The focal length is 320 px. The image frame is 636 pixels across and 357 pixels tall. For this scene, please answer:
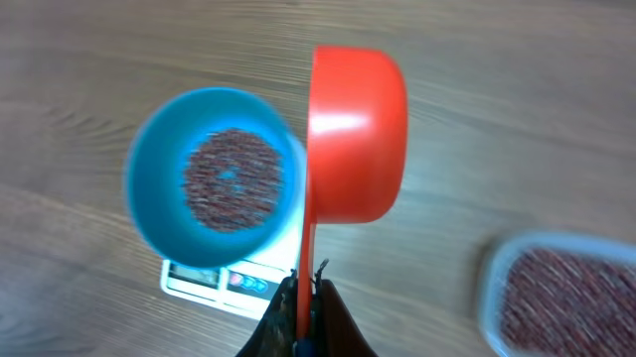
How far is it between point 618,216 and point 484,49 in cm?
22.5

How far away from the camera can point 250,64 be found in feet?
1.348

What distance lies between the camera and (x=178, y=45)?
43.1cm

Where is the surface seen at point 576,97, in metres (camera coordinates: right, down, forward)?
(0.284, -0.086, 0.347)

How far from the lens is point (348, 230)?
0.366m

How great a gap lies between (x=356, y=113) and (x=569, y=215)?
0.357m

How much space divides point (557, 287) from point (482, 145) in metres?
0.155

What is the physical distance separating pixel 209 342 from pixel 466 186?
0.344 metres

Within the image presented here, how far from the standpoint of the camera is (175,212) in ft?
1.107

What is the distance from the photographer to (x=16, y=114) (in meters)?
0.458

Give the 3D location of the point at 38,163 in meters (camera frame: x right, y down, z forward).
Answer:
(-0.384, -0.019, 0.442)

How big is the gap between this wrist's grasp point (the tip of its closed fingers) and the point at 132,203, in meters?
0.266

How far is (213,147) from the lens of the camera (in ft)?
1.163

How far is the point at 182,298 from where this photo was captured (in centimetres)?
38.6

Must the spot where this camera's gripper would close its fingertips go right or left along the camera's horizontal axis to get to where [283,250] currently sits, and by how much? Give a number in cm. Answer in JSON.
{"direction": "left", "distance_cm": 3.4}

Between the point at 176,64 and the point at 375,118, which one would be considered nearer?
the point at 375,118

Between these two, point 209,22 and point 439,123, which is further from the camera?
point 209,22

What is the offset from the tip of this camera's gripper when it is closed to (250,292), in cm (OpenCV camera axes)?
(-7.1, 9.3, 26.2)

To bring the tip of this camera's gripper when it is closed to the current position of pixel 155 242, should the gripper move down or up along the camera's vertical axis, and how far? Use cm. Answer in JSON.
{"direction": "down", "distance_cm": 2.5}

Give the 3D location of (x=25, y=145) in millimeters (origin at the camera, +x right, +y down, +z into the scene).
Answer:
(-407, -45, 449)

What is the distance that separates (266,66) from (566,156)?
14.04 inches

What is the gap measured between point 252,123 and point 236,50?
140 millimetres

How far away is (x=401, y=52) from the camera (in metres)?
0.383

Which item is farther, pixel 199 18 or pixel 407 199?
pixel 199 18

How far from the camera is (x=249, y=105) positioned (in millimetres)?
305

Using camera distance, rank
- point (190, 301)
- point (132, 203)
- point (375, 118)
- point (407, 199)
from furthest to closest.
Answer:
point (190, 301)
point (407, 199)
point (132, 203)
point (375, 118)

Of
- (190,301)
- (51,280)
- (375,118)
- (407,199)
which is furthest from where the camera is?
(51,280)
